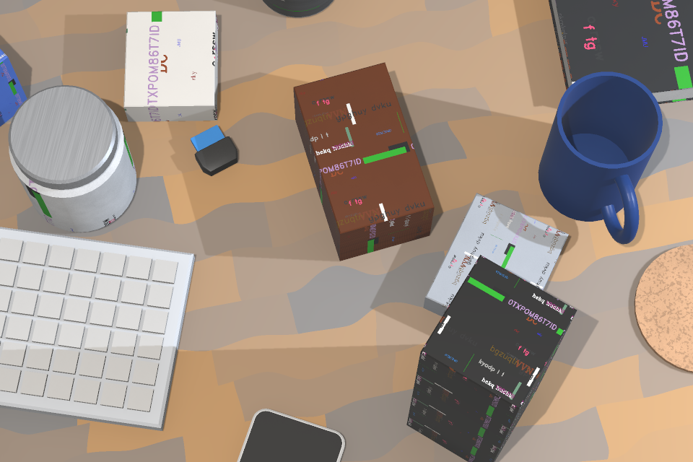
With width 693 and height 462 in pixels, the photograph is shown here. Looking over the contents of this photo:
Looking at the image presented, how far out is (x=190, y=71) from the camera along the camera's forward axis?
45.44 inches

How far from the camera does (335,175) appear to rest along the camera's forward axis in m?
1.092

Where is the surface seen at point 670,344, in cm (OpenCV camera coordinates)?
(23.3, 8.2, 111.1)

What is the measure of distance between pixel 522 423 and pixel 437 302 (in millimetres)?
105

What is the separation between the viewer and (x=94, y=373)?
108.9cm

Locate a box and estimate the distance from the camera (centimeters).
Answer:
(363, 161), 109.5 centimeters

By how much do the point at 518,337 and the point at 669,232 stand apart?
27.9cm

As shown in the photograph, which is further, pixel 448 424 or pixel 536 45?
pixel 536 45

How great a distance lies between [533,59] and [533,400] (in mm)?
268

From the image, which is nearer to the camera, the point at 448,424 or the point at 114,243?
the point at 448,424

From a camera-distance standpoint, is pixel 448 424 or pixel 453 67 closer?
pixel 448 424

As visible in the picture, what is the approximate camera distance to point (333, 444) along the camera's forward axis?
3.548 ft

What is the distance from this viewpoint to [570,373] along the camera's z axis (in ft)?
3.635

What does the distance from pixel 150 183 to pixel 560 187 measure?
303 mm

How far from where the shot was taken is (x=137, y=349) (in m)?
1.098

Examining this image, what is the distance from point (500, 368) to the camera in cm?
90.3

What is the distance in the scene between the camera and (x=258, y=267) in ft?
3.719

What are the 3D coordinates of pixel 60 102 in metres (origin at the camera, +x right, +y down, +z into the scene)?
(-0.198, -0.089, 1.071)
